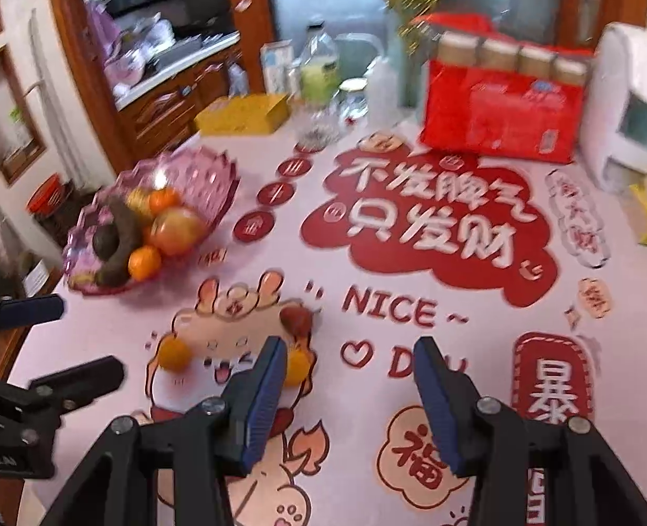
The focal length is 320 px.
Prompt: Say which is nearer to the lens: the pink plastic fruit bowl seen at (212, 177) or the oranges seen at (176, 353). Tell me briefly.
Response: Looks like the oranges.

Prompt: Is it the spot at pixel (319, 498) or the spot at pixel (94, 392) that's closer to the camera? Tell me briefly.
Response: The spot at pixel (94, 392) is in front.

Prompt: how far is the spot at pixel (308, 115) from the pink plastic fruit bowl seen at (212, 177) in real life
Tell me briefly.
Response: About 21.5 cm apart.

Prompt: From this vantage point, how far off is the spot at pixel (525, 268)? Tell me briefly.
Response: It's roughly 31.8 cm from the lens.

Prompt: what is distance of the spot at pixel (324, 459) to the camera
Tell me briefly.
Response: Looks like 22.7 cm.

